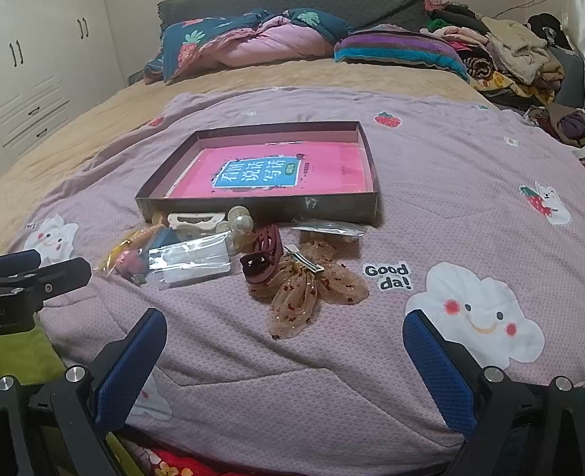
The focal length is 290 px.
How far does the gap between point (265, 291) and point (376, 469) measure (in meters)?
0.200

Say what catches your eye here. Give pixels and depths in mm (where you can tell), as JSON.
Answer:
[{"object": "clear packet", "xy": [193, 259]}, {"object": "tan mesh bow", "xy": [302, 292]}, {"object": "shallow dark box", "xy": [335, 207], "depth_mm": 316}]

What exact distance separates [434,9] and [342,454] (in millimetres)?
2263

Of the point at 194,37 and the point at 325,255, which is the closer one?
the point at 325,255

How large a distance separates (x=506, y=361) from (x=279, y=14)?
1.683m

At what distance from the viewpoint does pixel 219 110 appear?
66.6 cm

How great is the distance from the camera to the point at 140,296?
0.267m

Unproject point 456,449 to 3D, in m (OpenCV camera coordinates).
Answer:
(0.141, 0.181, 0.169)

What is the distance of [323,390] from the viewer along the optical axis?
0.212 metres

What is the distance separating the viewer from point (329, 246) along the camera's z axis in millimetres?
289

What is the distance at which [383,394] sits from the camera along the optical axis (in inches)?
7.83

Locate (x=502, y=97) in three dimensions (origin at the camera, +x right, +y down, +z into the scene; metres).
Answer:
(1.240, -0.809, 1.224)

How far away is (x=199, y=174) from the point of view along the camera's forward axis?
0.446 metres

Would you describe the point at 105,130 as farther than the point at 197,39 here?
No

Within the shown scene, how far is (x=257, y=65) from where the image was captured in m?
1.282

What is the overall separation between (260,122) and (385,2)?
183.7 centimetres

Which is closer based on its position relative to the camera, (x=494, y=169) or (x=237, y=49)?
(x=494, y=169)

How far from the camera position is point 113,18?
72.37 inches
